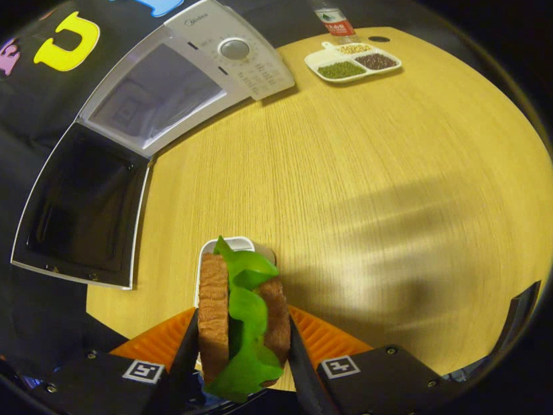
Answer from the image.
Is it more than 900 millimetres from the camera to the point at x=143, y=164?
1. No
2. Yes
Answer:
1. No
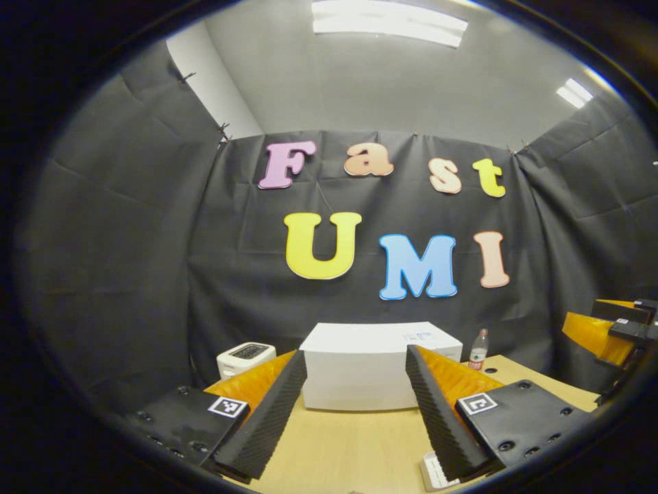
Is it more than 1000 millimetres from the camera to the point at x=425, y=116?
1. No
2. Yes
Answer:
2. Yes
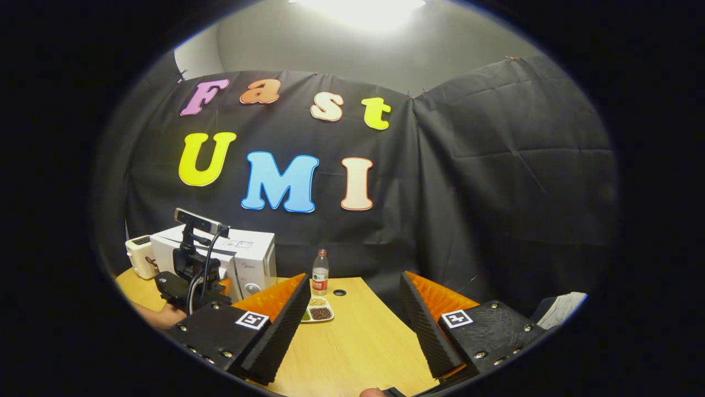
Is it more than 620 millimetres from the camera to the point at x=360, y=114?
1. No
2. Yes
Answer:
2. Yes
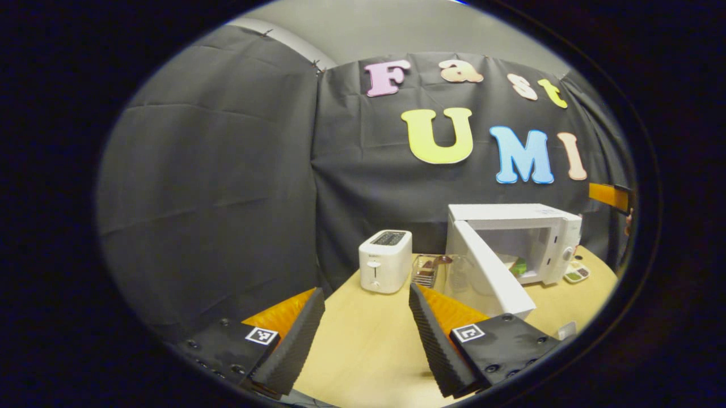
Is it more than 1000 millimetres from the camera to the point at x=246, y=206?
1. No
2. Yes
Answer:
1. No
